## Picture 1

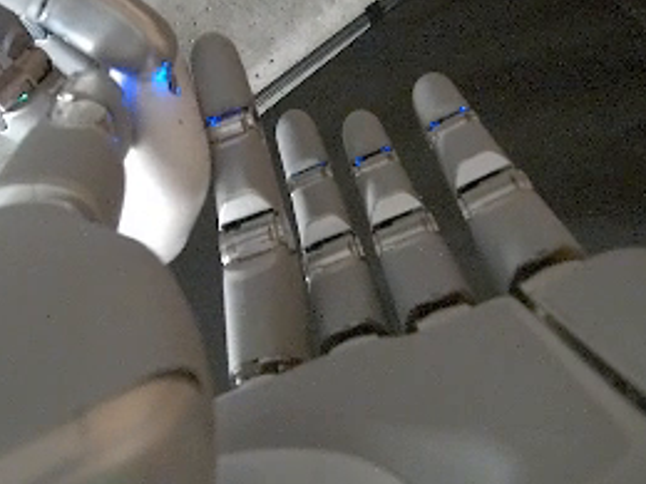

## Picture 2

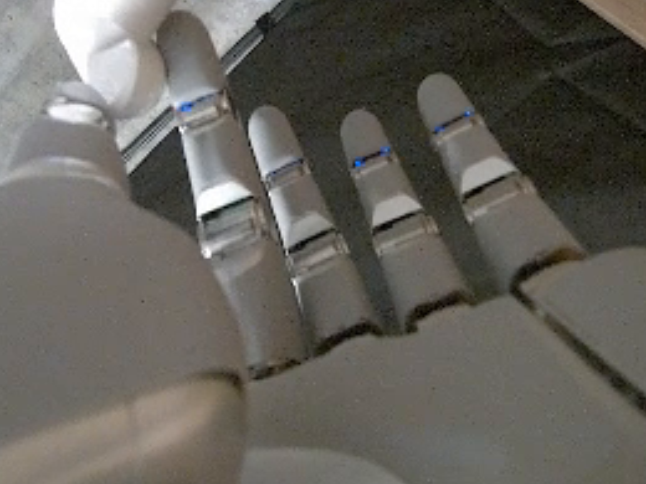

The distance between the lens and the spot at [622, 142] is 20 in.
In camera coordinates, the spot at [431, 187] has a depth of 23 in.
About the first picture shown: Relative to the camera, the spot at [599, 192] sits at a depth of 22 in.
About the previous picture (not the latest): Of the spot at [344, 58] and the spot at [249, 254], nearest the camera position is the spot at [249, 254].
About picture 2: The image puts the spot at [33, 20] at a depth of 29 in.
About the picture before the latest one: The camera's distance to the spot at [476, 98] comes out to 26 in.
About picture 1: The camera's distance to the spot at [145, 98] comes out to 6 in.
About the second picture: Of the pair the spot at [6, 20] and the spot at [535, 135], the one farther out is the spot at [6, 20].
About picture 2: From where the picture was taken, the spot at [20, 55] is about 30 in away.
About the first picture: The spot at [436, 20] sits 30 in from the camera.
